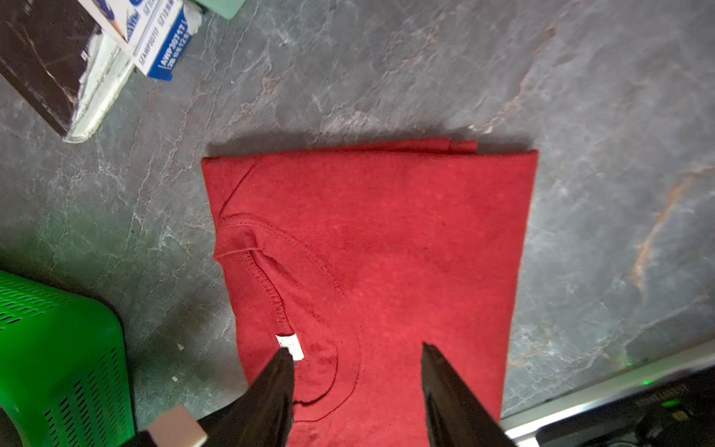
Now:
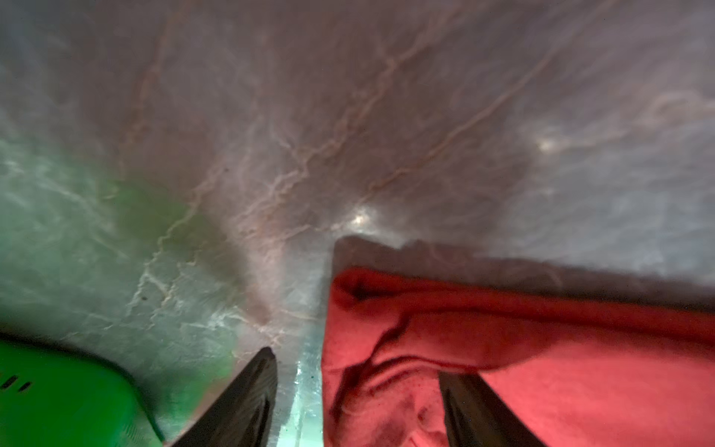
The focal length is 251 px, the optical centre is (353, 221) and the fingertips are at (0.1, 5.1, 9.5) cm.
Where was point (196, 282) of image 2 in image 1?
[152, 213]
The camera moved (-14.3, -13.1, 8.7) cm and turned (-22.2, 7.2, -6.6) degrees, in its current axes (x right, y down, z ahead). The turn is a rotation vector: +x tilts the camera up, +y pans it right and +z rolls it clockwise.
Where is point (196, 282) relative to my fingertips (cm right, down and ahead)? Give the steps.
Same point in image 1: (152, 213)
Lens distortion: small
Corrected for the turn = (152, 213) rotated by (22.2, -7.2, 6.6) degrees = (72, 68)
Shift in y = 68 − 282 = -214 px
Pixels from centre = 68 − 221 = -153 px
Depth = (focal length × move down − pixels from centre × move ahead) ÷ shift = (251 × (-13.1) − (-153) × 8.7) ÷ (-214) = (-3288.1 − (-1331.1)) ÷ (-214) = -1957 ÷ (-214) = 9.1 cm
Right of the camera = (x − centre x) × depth ÷ focal length = (196 − 353) × 9.1 ÷ 251 = -5.7 cm
Down from the camera = (y − centre y) × depth ÷ focal length = (282 − 221) × 9.1 ÷ 251 = 2.2 cm
Offset = (right, down, depth) − fingertips = (-5.7, 2.2, 9.1) − (0.1, 5.1, 9.5) = (-5.8, -2.9, -0.4) cm
Would the fingertips close on that exact spot? no
